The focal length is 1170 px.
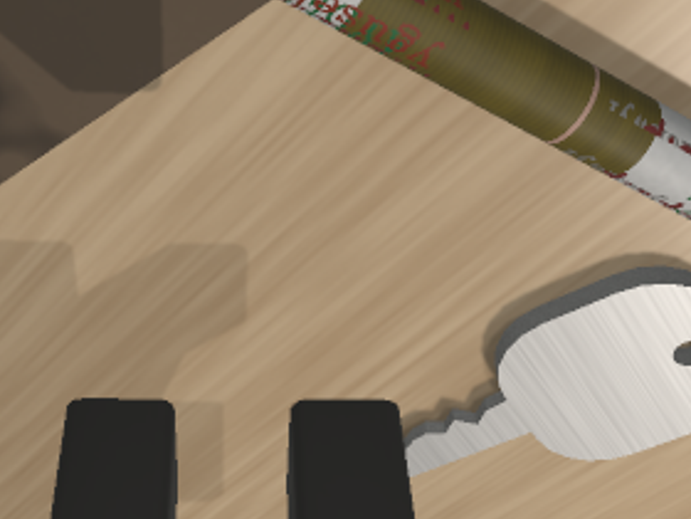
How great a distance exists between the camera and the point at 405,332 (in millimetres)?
134

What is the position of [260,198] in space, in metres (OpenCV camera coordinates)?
(-0.009, -0.006, 0.121)

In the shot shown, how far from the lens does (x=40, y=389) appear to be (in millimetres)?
138

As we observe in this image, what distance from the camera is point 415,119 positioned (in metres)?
0.115

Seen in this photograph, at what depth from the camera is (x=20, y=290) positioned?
5.02 inches

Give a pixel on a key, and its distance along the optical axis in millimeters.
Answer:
(605, 371), 134 millimeters

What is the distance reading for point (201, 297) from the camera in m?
0.129

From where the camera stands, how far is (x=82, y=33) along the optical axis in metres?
0.107

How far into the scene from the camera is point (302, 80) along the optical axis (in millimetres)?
112

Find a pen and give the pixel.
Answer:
(556, 95)

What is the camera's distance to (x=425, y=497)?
15.3 centimetres

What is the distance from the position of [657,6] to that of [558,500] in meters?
0.070

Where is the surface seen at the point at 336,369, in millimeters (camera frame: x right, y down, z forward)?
(-1, 13, 137)
